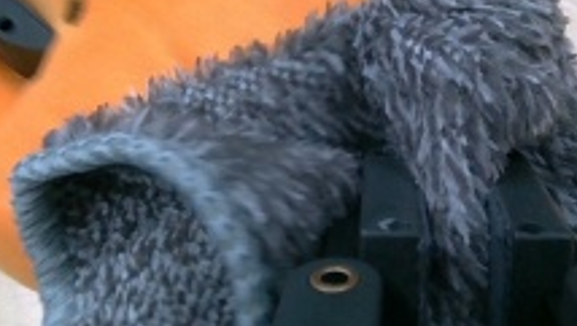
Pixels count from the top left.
(1) Let me know how far beyond pixel <308, 316> pixel <373, 68> sits along the viewing direction. Use centimetres. Return JSON.
Solution: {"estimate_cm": 3.0}
(2) How far from pixel <308, 316> is the grey fuzzy cloth at pixel <405, 144>, in centimetres? Return JSON.
Solution: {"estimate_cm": 3.6}
(3) I need to know if the grey fuzzy cloth at pixel <405, 144> is closer than 4 centimetres to the camera. Return JSON.
Solution: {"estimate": false}
(4) what depth is pixel <128, 157> at
Use centimetres. Return JSON.
Solution: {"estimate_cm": 9.2}
(5) What is the true 3D distance from pixel <128, 157> to pixel <413, 119>, in centimetres? Return JSON.
Solution: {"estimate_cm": 4.3}
